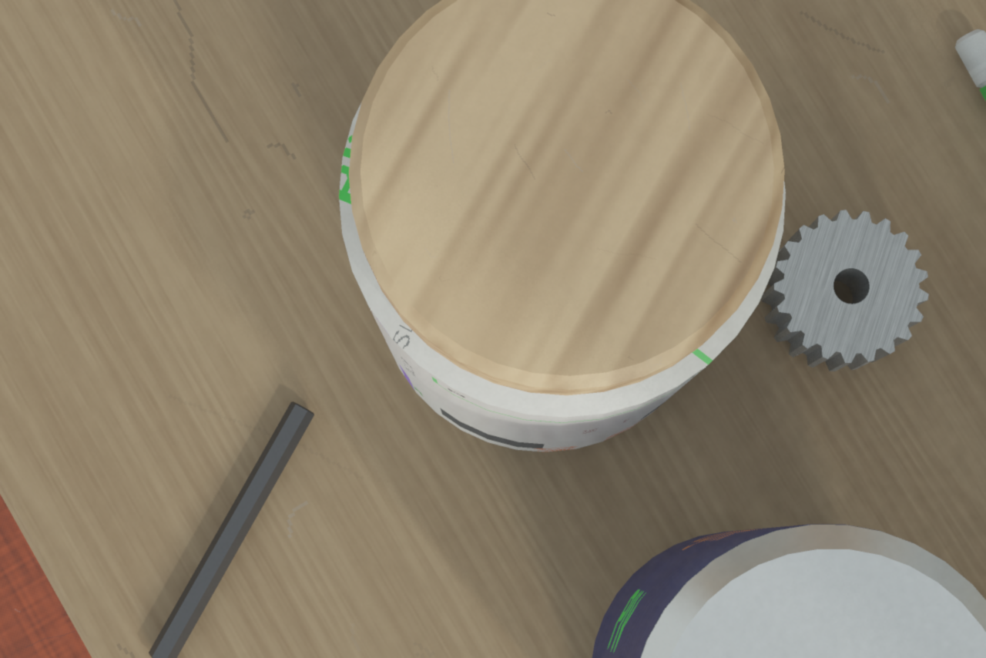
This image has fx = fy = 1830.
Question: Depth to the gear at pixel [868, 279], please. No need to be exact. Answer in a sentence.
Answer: It's 41 cm away.

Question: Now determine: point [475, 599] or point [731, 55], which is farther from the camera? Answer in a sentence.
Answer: Point [475, 599] is more distant.

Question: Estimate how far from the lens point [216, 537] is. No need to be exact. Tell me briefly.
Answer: Looks like 41 cm.

